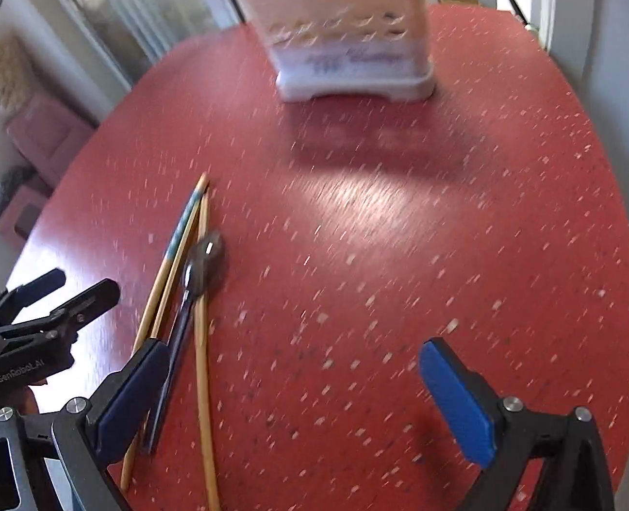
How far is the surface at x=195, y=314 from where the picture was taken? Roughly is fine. The range from the camera to the surface at x=195, y=314 is 18 centimetres.
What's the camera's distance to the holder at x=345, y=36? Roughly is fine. The holder at x=345, y=36 has a depth from the camera of 19 centimetres.
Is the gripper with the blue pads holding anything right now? No, there is nothing held between its blue-padded jaws.
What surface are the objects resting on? A red speckled tabletop
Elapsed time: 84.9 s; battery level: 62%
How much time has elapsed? The elapsed time is 84.9 s.
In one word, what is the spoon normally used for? Eating
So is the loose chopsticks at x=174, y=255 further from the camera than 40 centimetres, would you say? No.
